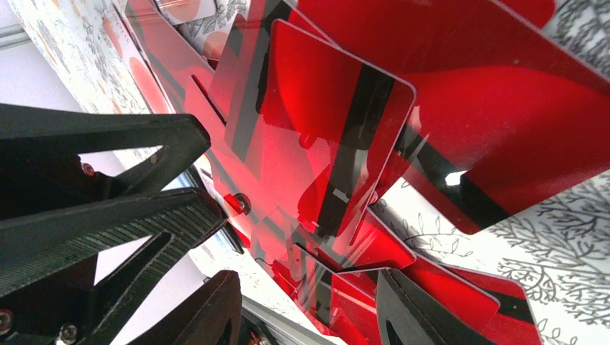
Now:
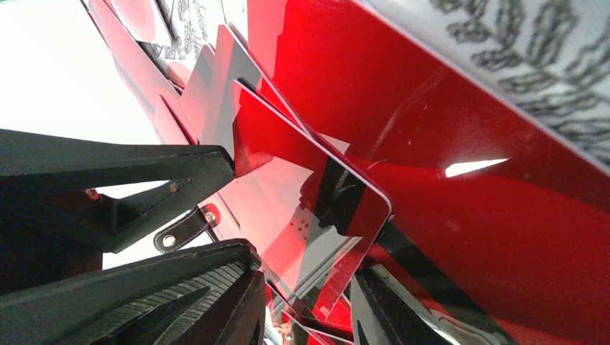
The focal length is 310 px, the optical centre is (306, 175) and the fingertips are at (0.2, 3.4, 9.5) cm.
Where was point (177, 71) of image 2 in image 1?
[213, 43]
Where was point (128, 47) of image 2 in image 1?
[163, 34]
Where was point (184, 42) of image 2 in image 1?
[227, 8]
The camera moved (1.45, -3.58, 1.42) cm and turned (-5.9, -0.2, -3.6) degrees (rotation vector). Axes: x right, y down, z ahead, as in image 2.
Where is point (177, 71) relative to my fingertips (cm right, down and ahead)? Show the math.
In image 1: (213, 43)
Lens distortion: small
Without the rotation = (213, 43) rotated by (5.9, 0.2, 3.6) degrees = (219, -2)
Shift in y = -2 - 71 = -73 px
Pixels from centre = -2 - 175 = -177 px
Depth = (focal length · move down - pixels from centre · move ahead) / shift = (310 · (-3.58) - (-177) · 1.42) / (-73) = (-1109.8 - (-251.34)) / (-73) = -858.46 / (-73) = 11.8 cm
Right of the camera = (x - centre x) · depth / focal length = (177 - 306) · 11.8 / 310 = -4.9 cm
Down from the camera = (y - centre y) · depth / focal length = (71 - 175) · 11.8 / 310 = -4.0 cm
From the fingertips = (right, down, depth) - fingertips = (-4.9, -4.0, 11.8) - (0.2, 3.4, 9.5) = (-5.1, -7.4, 2.3) cm
Between the fingers? no
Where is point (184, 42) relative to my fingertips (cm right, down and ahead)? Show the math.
In image 1: (227, 8)
Lens distortion: small
Without the rotation = (227, 8) rotated by (5.9, 0.2, 3.6) degrees = (235, -41)
Shift in y = -41 - 42 = -83 px
Pixels from centre = -41 - 175 = -216 px
Depth = (focal length · move down - pixels from centre · move ahead) / shift = (310 · (-3.58) - (-216) · 1.42) / (-83) = (-1109.8 - (-306.72)) / (-83) = -803.08 / (-83) = 9.7 cm
Right of the camera = (x - centre x) · depth / focal length = (184 - 306) · 9.7 / 310 = -3.8 cm
Down from the camera = (y - centre y) · depth / focal length = (42 - 175) · 9.7 / 310 = -4.2 cm
From the fingertips = (right, down, depth) - fingertips = (-3.8, -4.2, 9.7) - (0.2, 3.4, 9.5) = (-4.0, -7.6, 0.2) cm
Between the fingers? no
